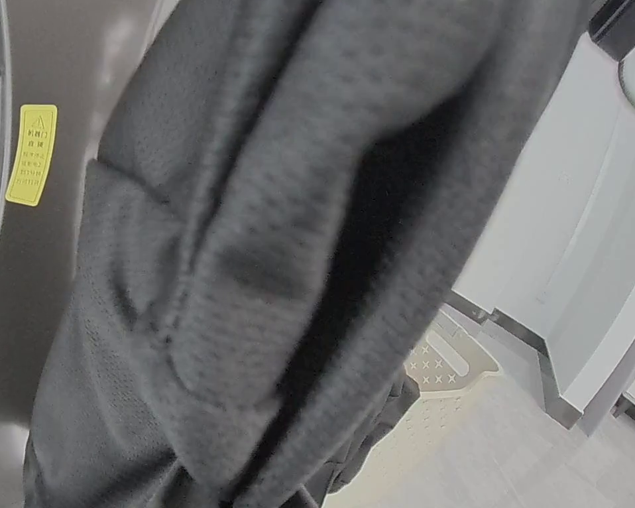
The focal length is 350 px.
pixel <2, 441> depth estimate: 18cm
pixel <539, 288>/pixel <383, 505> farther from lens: pixel <539, 288>
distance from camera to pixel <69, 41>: 12cm
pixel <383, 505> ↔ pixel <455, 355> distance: 33cm
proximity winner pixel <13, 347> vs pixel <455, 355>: pixel <13, 347>
